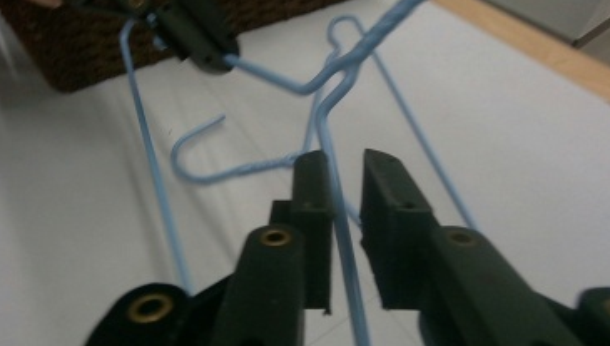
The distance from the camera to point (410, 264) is 7.7 centimeters.
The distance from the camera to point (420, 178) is 26.9 centimeters.
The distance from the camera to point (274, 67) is 34.6 centimeters.
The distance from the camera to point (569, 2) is 137.5 centimeters.
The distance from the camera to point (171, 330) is 5.3 centimeters.
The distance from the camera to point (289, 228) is 7.3 centimeters.
